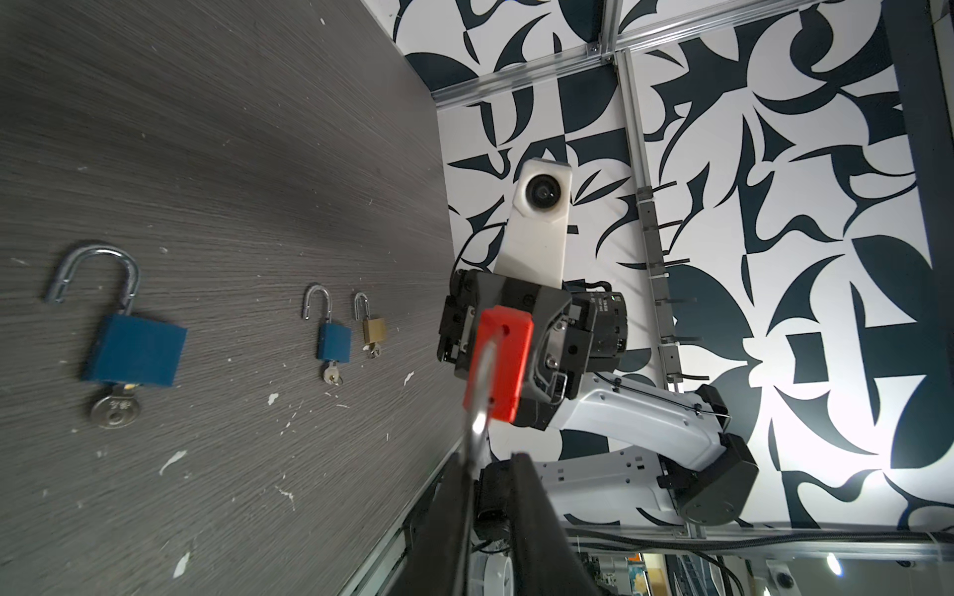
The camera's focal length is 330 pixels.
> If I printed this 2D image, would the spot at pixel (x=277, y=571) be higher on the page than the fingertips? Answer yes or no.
no
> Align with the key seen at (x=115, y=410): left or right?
left
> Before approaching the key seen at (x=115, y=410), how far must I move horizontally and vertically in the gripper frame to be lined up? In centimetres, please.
left by 20.4 centimetres, down by 5.3 centimetres
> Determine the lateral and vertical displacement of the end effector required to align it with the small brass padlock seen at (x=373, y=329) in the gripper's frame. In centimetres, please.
left by 14.2 centimetres, down by 15.0 centimetres
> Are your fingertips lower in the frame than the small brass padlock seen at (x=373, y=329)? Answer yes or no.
yes
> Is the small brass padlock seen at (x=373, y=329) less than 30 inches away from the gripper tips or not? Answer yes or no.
yes
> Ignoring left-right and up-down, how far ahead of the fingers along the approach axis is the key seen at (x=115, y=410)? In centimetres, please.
7.6 centimetres
